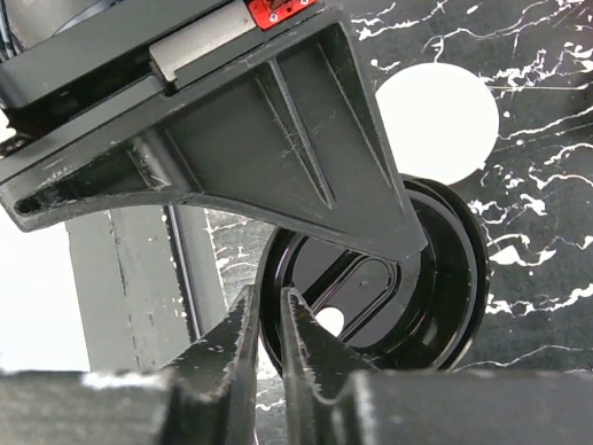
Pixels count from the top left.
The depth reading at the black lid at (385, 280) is 176mm.
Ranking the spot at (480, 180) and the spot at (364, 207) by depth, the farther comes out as the spot at (480, 180).
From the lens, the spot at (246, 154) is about 130mm away.
